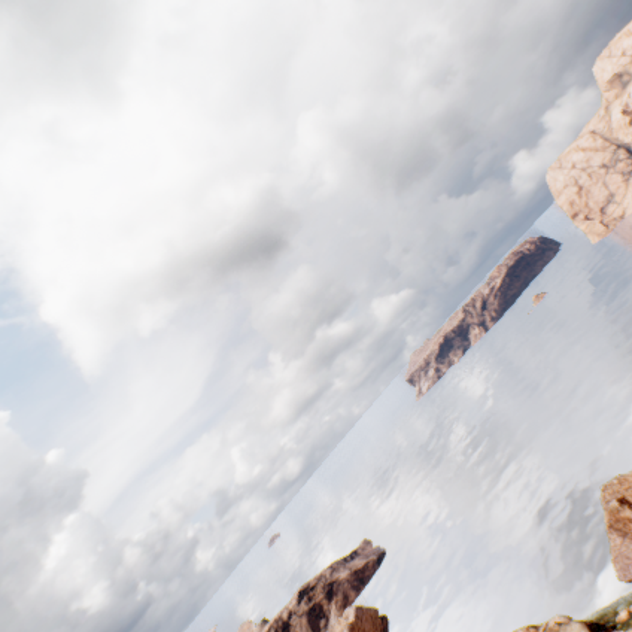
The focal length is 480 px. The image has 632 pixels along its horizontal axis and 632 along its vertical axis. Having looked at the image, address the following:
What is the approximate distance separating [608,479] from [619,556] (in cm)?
1477

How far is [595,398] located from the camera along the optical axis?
271ft

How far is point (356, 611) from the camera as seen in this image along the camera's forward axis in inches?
3171

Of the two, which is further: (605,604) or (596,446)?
(596,446)

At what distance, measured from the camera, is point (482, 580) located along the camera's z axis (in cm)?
7161

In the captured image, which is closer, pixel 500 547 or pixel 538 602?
pixel 538 602

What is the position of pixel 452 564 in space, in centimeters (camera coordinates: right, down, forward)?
(2163, 3972, 8322)

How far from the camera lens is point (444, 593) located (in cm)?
7803

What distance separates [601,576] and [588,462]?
813 inches

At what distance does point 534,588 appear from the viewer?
6054cm

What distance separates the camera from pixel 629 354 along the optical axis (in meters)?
84.0

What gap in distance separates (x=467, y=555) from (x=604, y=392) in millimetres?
34010

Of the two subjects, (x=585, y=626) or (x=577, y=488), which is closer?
(x=585, y=626)

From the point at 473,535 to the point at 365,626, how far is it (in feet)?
73.4

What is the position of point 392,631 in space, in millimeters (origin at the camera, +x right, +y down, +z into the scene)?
(11970, 50927, 83894)

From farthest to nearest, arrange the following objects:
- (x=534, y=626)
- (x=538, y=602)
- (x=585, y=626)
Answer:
(x=538, y=602) > (x=534, y=626) > (x=585, y=626)

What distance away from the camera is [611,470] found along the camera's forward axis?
64.5m

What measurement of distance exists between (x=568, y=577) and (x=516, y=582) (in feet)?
30.5

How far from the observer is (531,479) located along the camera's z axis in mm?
81330

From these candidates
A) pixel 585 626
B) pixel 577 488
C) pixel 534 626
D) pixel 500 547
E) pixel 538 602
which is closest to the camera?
pixel 585 626

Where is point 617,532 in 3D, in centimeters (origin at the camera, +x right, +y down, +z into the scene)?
(2987, 2126, 5217)

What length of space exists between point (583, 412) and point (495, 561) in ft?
93.2

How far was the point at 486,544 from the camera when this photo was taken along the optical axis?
78.1 meters
